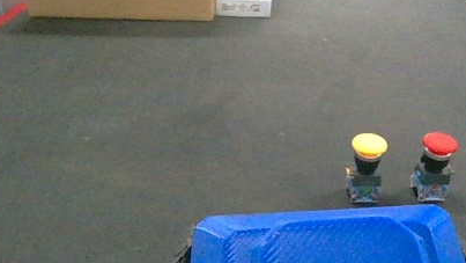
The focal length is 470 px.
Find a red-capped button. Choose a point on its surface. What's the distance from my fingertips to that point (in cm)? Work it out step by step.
Where the fingertips would meet: pixel (312, 242), depth: about 10.0 cm
Red-capped button: pixel (439, 144), depth: about 52.5 cm
Ahead = object depth - fingertip depth = 52.5 - 10.0 = 42.5 cm
Right of the fingertips: about 18.0 cm
Down from the fingertips: about -1.4 cm
Distance = sqrt(ahead^2 + right^2 + down^2) = sqrt(42.5^2 + 18.0^2 + (-1.4)^2) = 46.2 cm
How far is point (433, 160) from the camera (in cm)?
53.0
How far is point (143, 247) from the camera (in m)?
0.49
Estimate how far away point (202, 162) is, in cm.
62.6
